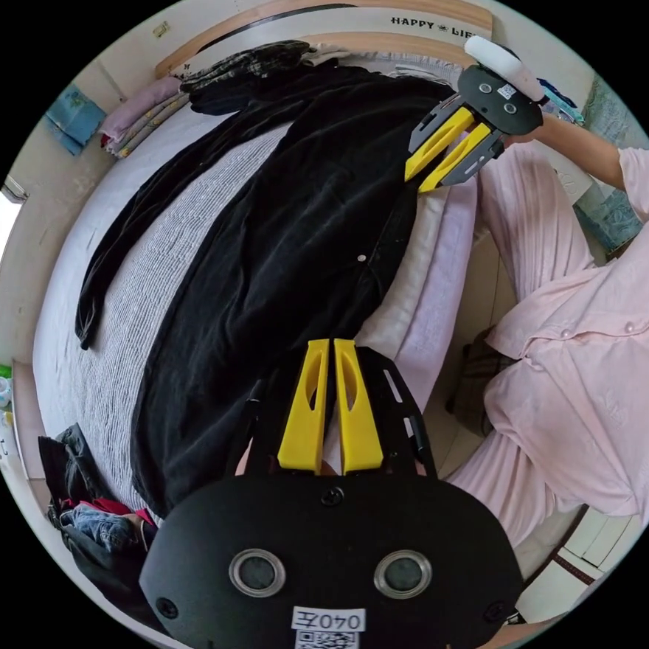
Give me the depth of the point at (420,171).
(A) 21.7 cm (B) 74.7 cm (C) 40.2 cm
(A) 21.7 cm
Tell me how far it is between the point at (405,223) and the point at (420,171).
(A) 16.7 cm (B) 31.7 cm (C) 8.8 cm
(C) 8.8 cm
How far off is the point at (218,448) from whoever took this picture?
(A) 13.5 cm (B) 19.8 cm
(B) 19.8 cm
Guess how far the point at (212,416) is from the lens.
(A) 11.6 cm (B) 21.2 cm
(B) 21.2 cm
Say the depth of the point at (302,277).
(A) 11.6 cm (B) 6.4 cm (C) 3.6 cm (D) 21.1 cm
(D) 21.1 cm
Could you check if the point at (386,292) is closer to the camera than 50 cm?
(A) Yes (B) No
(A) Yes
